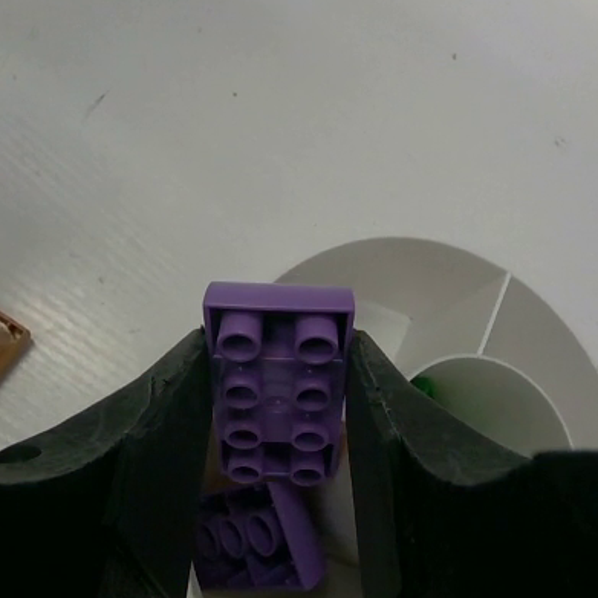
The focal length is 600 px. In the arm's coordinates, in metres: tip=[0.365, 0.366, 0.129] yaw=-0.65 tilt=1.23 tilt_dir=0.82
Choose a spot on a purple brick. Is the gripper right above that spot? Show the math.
Purple brick: at (279, 338)
Going straight down, the gripper lands at: (278, 345)
Gap right in the picture ~ -0.004 m
Gap up in the picture ~ -0.003 m
Picture right, in the arm's axes = (cos(yaw), sin(yaw)) = (cos(-0.65), sin(-0.65)) = (0.796, -0.605)
Picture up, in the arm's axes = (-sin(yaw), cos(yaw)) = (0.605, 0.796)
Move = gap right * picture right + gap up * picture up = -0.004 * (0.796, -0.605) + (-0.003) * (0.605, 0.796) = (-0.005, 0.000) m
New position = tip + move = (0.365, 0.366) + (-0.005, 0.000) = (0.360, 0.366) m
Length of the move = sqrt((-0.005)**2 + 0.000**2) = 0.005 m
Lined up (within 0.02 m)? 0.005 < 0.02, so yes
